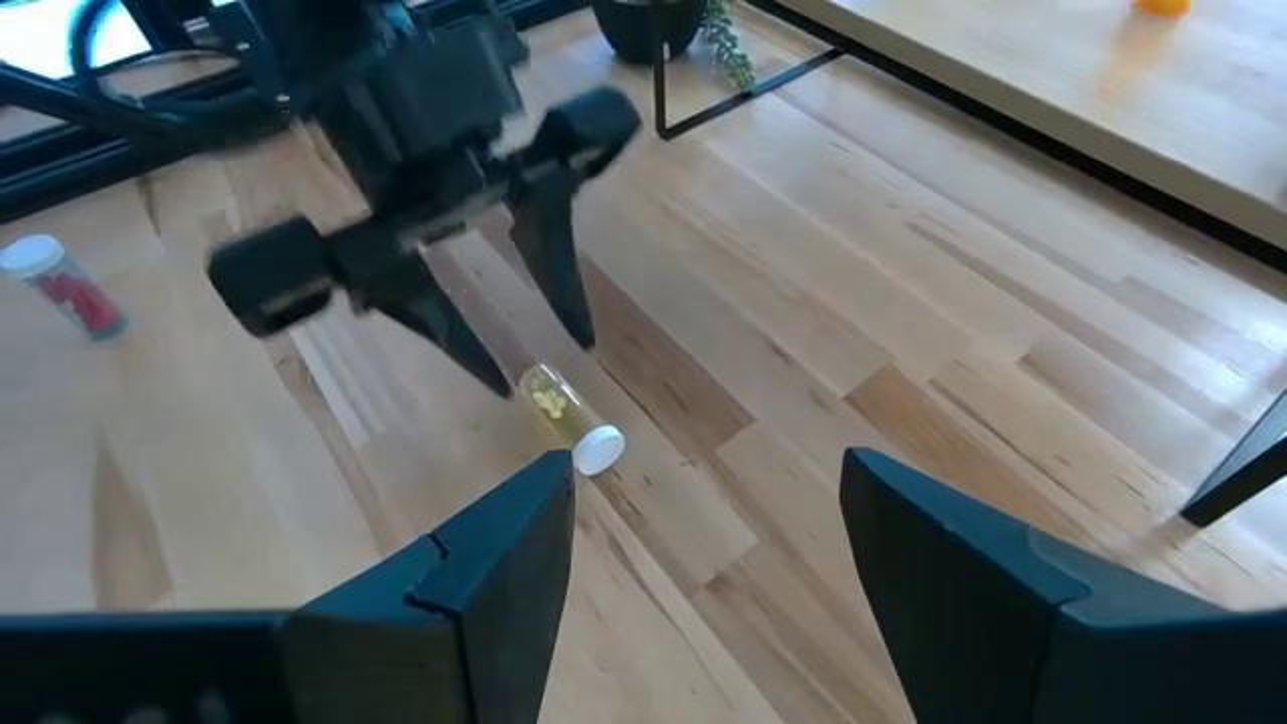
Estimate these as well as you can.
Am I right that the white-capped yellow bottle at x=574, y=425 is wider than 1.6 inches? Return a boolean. False
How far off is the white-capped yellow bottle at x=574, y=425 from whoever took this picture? Around 341 millimetres.
